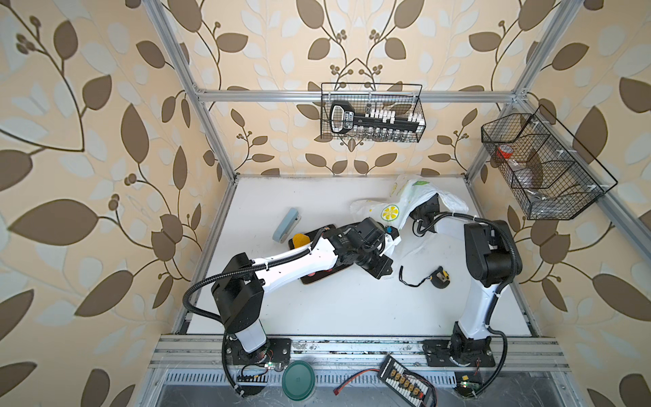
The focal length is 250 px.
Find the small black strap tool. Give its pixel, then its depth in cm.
(439, 278), 87.7 cm
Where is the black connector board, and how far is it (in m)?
(401, 381), 0.695 m
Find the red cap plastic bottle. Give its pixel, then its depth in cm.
(527, 174), 80.1 cm
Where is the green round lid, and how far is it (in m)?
(299, 380), 0.625 m
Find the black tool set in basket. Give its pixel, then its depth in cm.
(381, 123), 83.2 cm
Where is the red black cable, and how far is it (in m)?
(355, 377), 0.718 m
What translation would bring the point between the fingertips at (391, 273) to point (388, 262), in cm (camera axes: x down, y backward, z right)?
-5.6, 9.2, -2.9
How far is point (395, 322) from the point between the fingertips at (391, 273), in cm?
19.3
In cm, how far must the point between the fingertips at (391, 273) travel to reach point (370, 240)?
19.5
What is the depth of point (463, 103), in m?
0.969
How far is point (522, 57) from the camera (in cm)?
83.9
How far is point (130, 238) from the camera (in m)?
0.667
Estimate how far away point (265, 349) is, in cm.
66.8
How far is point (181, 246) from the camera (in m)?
0.898
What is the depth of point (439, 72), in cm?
88.0
